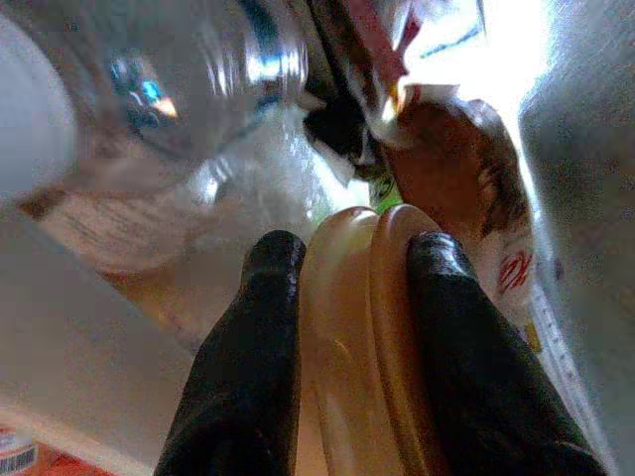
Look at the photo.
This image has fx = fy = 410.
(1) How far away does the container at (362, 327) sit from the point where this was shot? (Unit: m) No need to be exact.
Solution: Its depth is about 0.07m.
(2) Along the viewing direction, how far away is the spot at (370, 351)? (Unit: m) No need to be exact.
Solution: Somewhere near 0.07m.
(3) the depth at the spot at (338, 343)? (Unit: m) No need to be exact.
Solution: Close to 0.07m.
